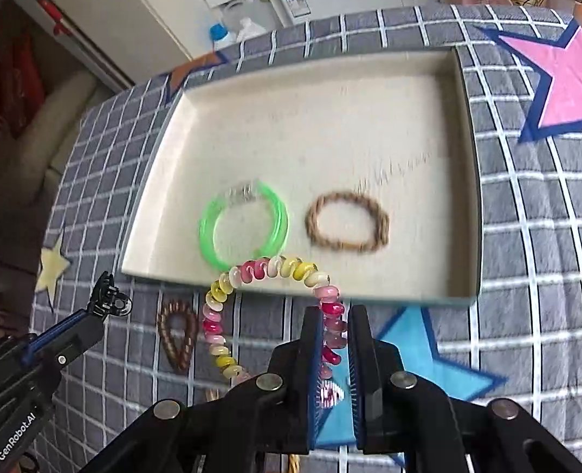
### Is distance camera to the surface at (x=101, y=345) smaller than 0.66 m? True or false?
true

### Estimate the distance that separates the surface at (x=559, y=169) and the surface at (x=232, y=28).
1.190 m

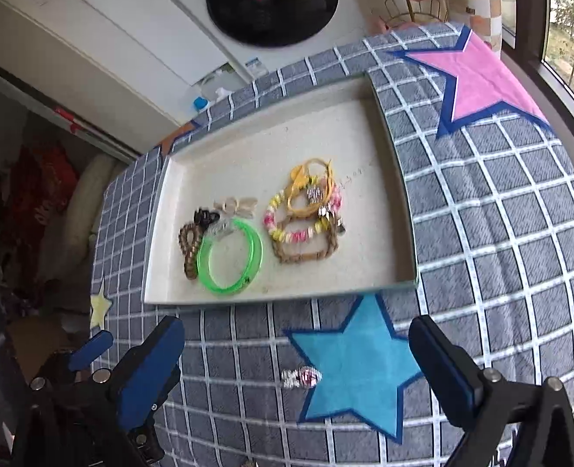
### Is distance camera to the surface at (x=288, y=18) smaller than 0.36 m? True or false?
false

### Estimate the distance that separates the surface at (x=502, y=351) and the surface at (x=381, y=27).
1.036 m

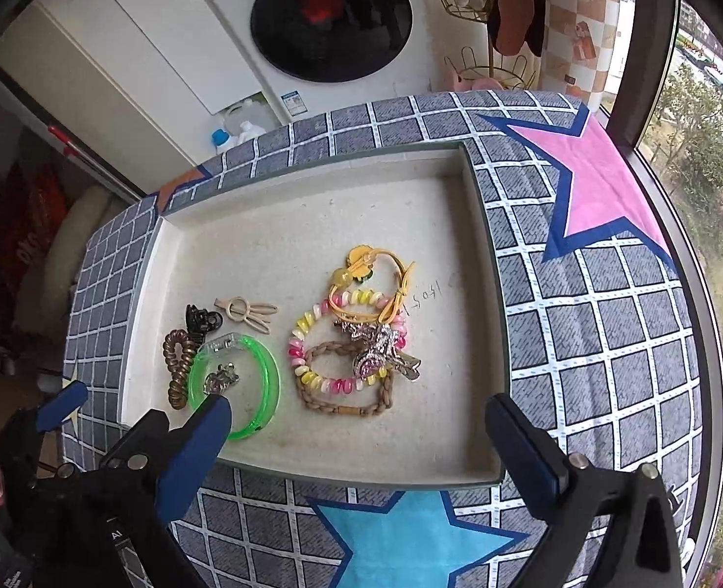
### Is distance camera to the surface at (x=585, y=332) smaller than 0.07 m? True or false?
false

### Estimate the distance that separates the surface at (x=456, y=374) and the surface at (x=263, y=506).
0.157 m

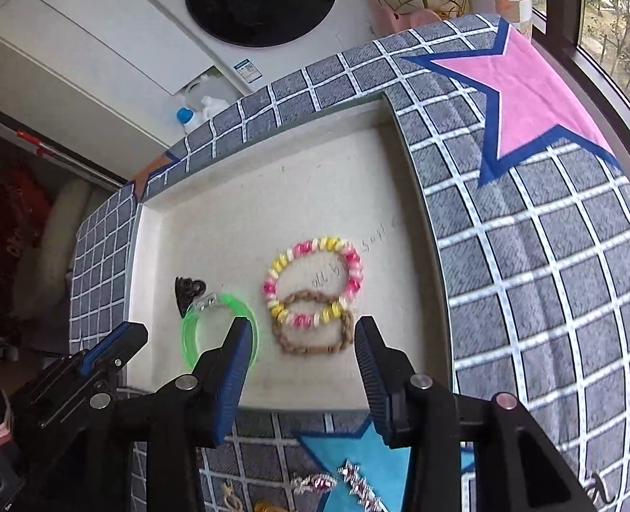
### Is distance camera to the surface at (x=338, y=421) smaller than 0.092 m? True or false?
false

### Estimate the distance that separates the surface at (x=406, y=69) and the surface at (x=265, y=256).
0.212 m

